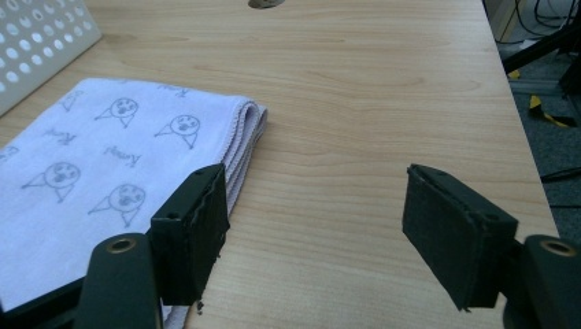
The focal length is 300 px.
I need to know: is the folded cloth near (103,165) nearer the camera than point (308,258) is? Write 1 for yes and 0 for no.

0

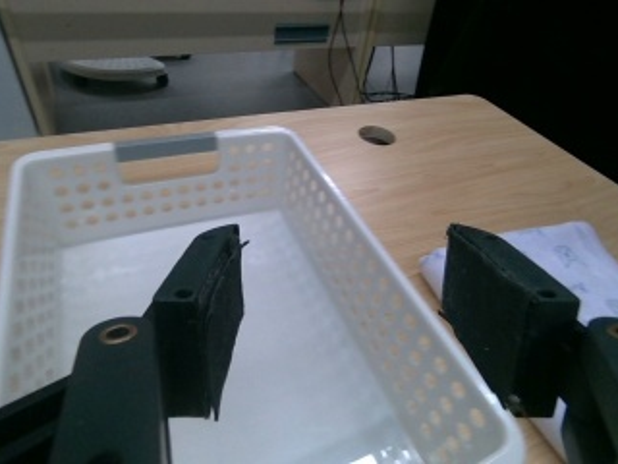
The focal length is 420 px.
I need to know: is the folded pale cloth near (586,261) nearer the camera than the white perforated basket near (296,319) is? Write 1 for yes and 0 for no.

0

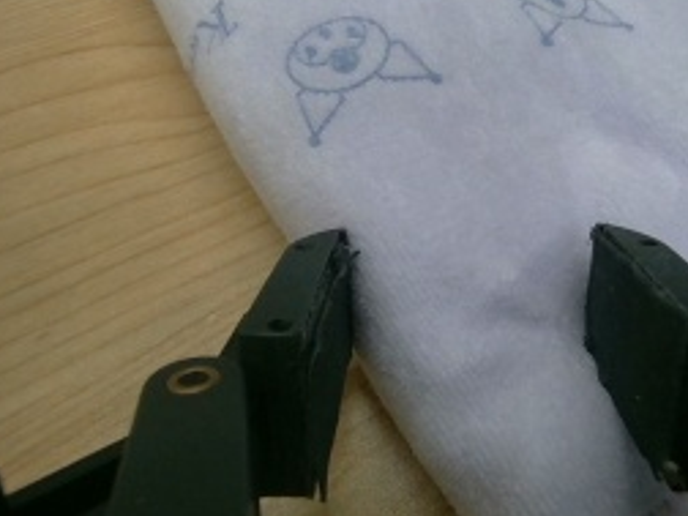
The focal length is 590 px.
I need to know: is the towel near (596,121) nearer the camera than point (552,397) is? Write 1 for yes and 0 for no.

0

